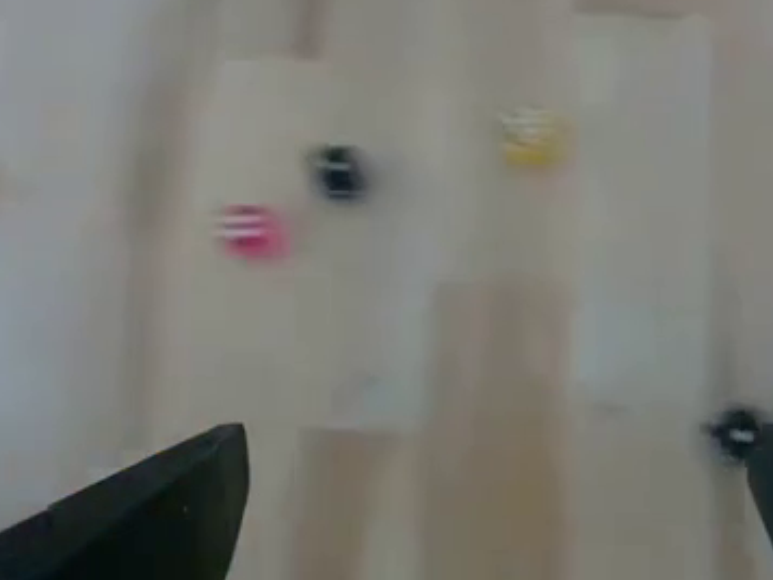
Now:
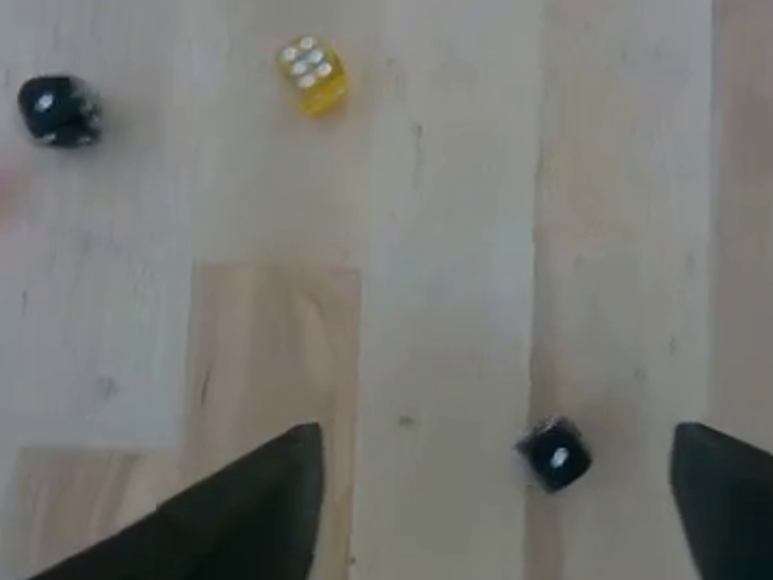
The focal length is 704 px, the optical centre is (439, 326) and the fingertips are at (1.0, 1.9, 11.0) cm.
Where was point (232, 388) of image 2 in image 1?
[466, 382]
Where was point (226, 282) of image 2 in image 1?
[461, 298]
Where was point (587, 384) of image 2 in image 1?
[762, 376]
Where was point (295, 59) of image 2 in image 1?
[513, 127]
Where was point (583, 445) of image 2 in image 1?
[758, 426]
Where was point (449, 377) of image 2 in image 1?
[642, 372]
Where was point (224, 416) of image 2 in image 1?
[459, 405]
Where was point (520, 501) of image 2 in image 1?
[706, 473]
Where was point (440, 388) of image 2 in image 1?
[635, 381]
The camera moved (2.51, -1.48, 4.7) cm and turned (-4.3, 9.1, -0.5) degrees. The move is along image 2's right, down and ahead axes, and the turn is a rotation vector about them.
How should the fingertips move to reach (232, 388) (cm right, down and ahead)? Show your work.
Same point in image 1: (466, 382)
Lens distortion: small
With the camera's turn undone = (466, 382) rotated by (4.3, -9.1, 0.5) degrees = (354, 329)
Parallax in x = 354 - 232 = 122 px
Pixels from centre = 354 - 439 = -85 px
Depth = (focal length * move right - pixels from centre * move ahead) / parallax = (704 * 2.51 - (-85) * 4.7) / 122 = (1767.04 - (-399.5)) / 122 = 2166.54 / 122 = 17.8 cm
Right of the camera = (x - centre x) * depth / focal length = (232 - 439) * 17.8 / 704 = -5.2 cm
Down from the camera = (y - centre y) * depth / focal length = (388 - 326) * 17.8 / 704 = 1.6 cm
From the fingertips = (right, down, depth) - fingertips = (-5.2, 1.6, 17.8) - (1.0, 1.9, 11.0) = (-6.2, -0.3, 6.8) cm
Would closing now pinch that exact spot? no
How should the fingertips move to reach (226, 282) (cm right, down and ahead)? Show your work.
Same point in image 1: (461, 298)
Lens distortion: small
With the camera's turn undone = (461, 298) rotated by (4.3, -9.1, 0.5) degrees = (349, 244)
Parallax in x = 349 - 226 = 123 px
Pixels from centre = 349 - 439 = -90 px
Depth = (focal length * move right - pixels from centre * move ahead) / parallax = (704 * 2.51 - (-90) * 4.7) / 123 = (1767.04 - (-423)) / 123 = 2190.04 / 123 = 17.8 cm
Right of the camera = (x - centre x) * depth / focal length = (226 - 439) * 17.8 / 704 = -5.4 cm
Down from the camera = (y - centre y) * depth / focal length = (282 - 326) * 17.8 / 704 = -1.1 cm
From the fingertips = (right, down, depth) - fingertips = (-5.4, -1.1, 17.8) - (1.0, 1.9, 11.0) = (-6.4, -3.0, 6.8) cm
Would closing now pinch that exact spot? no
